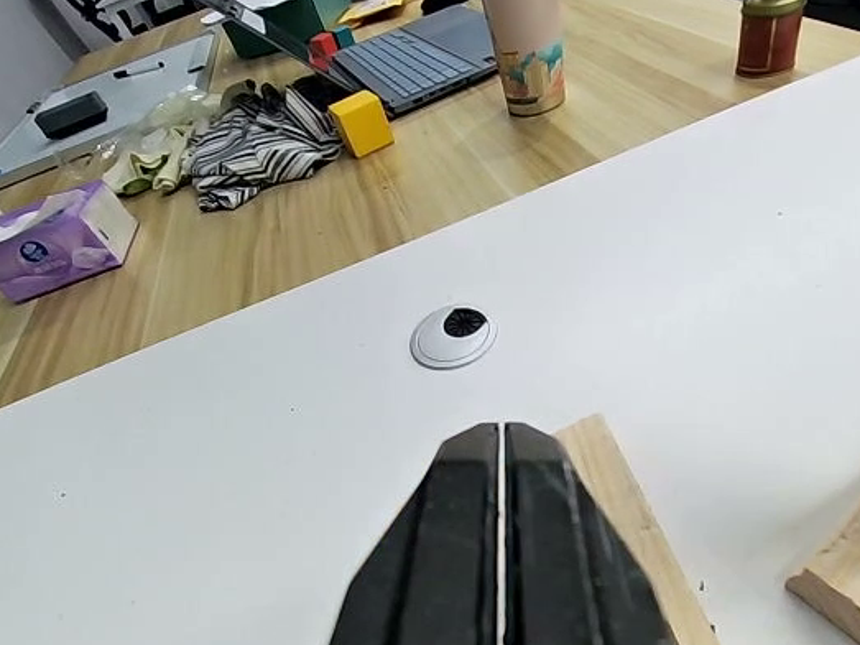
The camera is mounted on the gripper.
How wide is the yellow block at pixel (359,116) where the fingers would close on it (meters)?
0.052 m

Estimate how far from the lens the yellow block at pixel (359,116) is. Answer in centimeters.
53.5 cm

